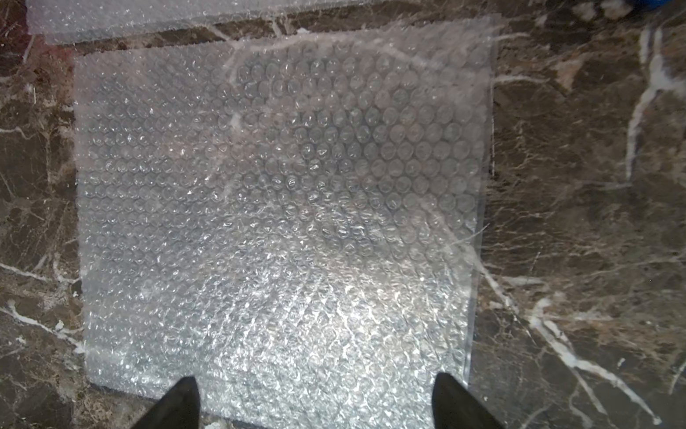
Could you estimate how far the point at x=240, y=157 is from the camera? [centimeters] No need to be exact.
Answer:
21 cm
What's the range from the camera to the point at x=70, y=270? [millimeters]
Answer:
237 mm
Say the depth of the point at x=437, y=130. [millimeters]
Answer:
185 mm
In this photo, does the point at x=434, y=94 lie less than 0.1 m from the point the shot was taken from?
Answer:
no
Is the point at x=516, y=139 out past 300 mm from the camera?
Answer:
no
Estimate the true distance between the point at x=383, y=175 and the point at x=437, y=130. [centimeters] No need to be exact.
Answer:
4 cm
